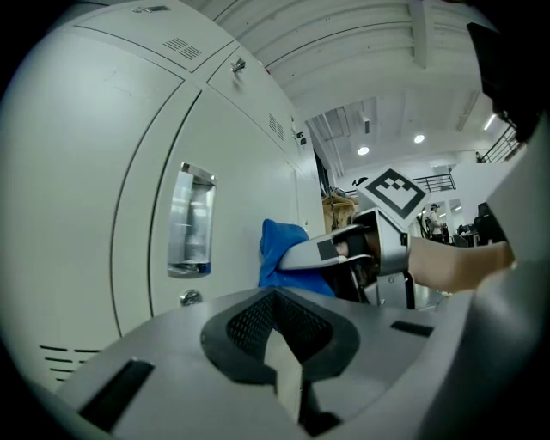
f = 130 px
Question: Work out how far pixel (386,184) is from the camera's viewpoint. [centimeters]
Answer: 11.0 centimeters

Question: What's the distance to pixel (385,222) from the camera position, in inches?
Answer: 3.8 inches

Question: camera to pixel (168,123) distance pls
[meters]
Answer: 0.099 meters

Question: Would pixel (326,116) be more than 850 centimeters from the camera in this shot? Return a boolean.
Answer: False

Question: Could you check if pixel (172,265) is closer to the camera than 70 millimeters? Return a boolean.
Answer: False

